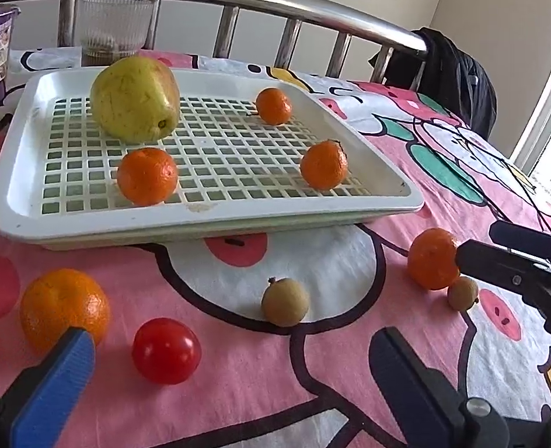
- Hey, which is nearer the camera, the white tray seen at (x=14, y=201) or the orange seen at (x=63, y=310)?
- The orange.
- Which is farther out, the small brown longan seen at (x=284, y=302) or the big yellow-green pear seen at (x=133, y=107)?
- The big yellow-green pear.
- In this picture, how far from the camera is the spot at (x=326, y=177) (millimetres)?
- 271 mm.
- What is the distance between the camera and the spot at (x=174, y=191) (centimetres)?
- 23.0 cm.
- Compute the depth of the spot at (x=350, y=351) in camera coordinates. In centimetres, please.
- 18.9 cm.
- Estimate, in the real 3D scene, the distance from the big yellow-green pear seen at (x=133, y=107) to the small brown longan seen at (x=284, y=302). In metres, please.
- 0.169 m.
